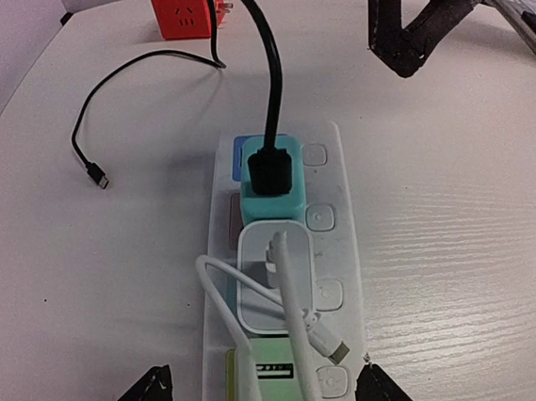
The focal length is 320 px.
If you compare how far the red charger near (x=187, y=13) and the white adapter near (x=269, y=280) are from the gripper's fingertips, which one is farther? red charger
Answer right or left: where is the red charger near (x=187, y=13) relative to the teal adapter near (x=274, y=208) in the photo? left
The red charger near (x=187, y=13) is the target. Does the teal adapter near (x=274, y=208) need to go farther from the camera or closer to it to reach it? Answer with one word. farther
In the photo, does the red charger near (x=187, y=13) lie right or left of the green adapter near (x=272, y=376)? left
